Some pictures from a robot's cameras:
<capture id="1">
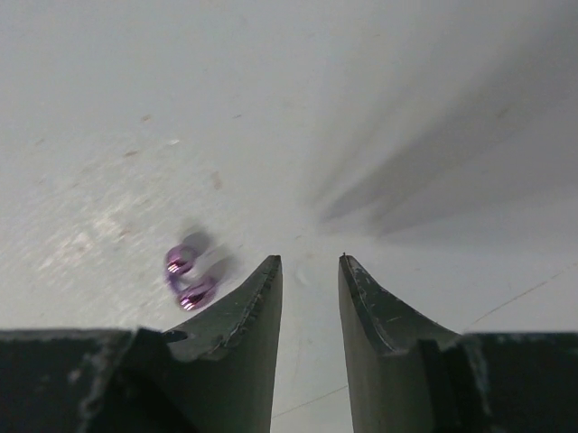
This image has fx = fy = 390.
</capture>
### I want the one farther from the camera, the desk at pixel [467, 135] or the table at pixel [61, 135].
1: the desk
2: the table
2

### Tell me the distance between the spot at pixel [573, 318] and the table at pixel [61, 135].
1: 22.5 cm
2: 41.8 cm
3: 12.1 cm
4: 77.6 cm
1

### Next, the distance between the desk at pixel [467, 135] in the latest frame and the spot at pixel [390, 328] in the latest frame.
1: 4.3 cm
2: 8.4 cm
2

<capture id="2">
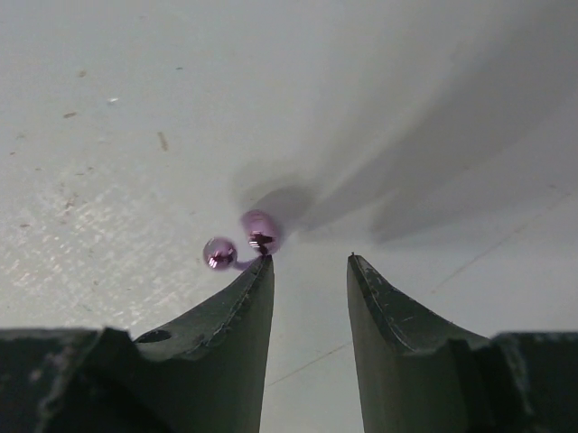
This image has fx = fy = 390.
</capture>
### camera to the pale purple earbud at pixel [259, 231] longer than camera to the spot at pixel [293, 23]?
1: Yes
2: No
1

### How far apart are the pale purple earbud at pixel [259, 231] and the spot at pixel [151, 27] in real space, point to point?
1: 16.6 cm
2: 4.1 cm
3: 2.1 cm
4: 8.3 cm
4

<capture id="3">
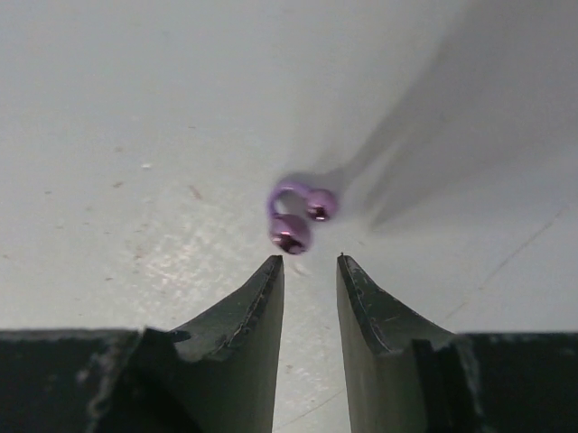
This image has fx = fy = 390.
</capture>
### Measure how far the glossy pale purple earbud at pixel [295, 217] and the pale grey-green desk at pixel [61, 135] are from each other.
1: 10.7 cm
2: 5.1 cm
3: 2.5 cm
1

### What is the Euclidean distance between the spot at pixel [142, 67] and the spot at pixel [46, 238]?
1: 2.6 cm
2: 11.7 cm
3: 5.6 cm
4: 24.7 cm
2

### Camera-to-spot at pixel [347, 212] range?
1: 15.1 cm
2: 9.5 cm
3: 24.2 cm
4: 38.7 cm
1

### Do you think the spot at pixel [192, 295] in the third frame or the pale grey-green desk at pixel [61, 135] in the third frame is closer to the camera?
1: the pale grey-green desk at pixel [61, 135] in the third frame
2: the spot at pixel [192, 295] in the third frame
1

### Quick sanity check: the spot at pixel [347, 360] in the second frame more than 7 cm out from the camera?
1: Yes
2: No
1

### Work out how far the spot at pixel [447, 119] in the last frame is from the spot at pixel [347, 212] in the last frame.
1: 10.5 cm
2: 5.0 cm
2

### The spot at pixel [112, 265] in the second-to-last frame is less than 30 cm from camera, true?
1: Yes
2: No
1

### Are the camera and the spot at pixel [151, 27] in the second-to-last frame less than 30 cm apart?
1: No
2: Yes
2

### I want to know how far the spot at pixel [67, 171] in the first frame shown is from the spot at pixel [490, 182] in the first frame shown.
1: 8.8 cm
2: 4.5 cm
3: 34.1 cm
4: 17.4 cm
4

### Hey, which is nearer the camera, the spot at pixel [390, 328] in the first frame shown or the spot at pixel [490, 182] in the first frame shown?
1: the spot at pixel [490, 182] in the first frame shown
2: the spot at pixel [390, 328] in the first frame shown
2

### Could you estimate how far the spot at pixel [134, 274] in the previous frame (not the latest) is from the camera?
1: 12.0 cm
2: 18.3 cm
2

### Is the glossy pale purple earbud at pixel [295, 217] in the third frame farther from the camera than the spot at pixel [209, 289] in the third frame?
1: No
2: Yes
1

